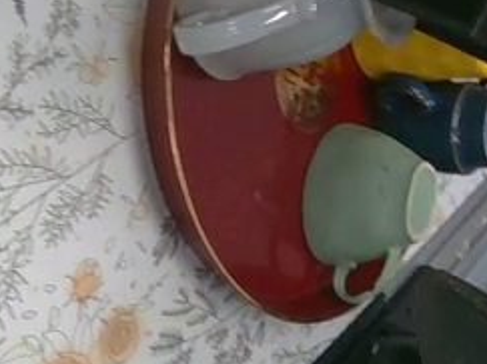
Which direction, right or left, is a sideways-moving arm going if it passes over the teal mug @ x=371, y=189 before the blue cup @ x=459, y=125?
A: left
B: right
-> B
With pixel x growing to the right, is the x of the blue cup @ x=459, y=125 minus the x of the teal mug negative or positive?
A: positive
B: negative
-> A
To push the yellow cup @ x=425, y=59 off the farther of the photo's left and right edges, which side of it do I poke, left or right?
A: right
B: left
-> A
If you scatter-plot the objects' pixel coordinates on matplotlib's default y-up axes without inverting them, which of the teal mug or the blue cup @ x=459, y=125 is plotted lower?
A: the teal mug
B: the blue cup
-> B
